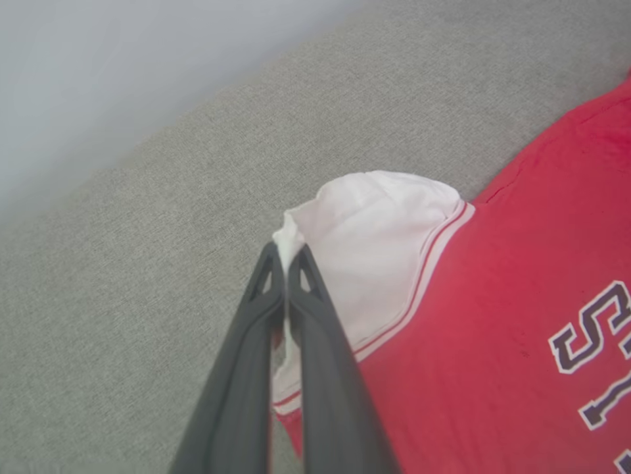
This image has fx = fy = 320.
The camera is separated from the spot at pixel 163,176 by 277 mm.
Measured point to point, the spot at pixel 22,20 and the spot at pixel 242,107 are 235 mm apart.
The camera depth at the spot at pixel 273,63 is 323 mm.
Between the spot at pixel 176,27 and the spot at pixel 175,198, the greater distance from the camera belongs to the spot at pixel 176,27.
A straight line from the spot at pixel 273,63 to the spot at pixel 176,27 would be 156 mm long.
